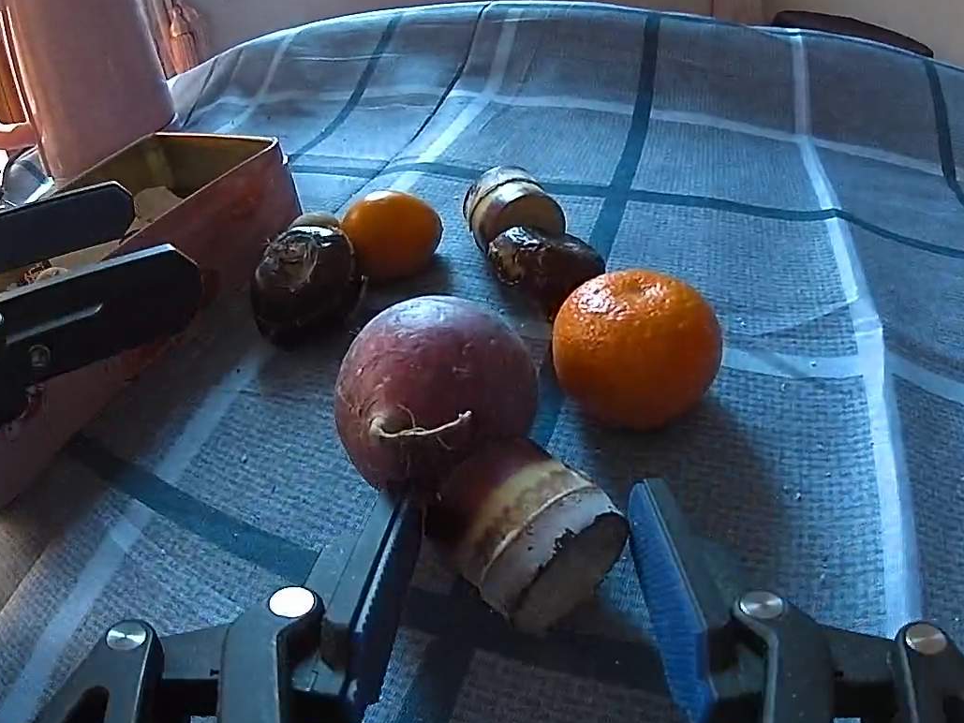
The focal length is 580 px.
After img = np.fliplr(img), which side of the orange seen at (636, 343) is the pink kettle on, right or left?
right
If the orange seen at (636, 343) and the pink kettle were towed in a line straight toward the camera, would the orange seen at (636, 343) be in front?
yes
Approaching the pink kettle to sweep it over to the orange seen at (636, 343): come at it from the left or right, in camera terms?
left
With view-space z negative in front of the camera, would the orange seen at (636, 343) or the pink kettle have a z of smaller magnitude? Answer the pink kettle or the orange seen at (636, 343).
the orange
